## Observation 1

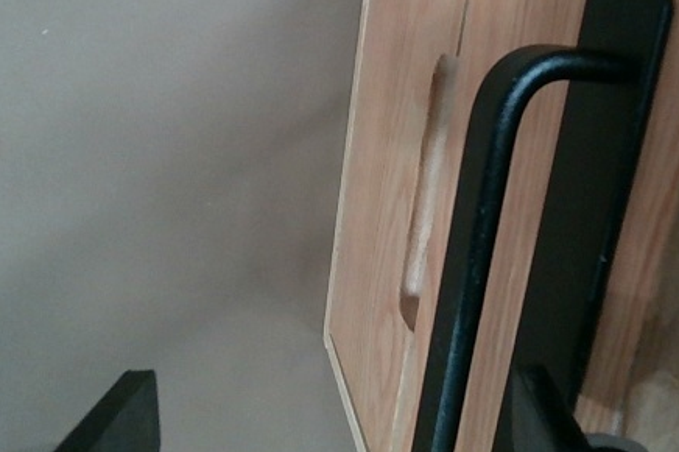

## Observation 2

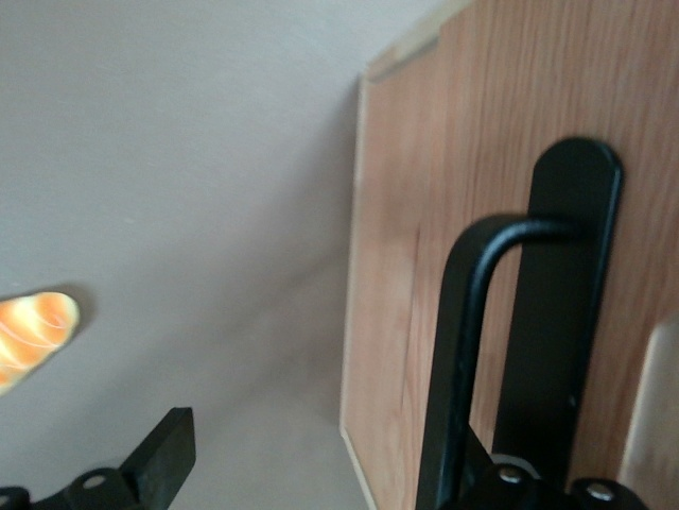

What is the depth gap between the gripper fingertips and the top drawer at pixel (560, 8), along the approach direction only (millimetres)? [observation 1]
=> Roughly 23 mm.
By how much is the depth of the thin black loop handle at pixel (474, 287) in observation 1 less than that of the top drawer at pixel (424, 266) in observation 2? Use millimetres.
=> 84 mm.
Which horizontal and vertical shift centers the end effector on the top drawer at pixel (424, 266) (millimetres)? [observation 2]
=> 58 mm right, 39 mm up.
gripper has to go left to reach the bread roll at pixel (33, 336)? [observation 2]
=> Yes.
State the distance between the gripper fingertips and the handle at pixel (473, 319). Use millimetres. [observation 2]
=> Roughly 84 mm.
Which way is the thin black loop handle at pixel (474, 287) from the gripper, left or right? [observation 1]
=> Right.
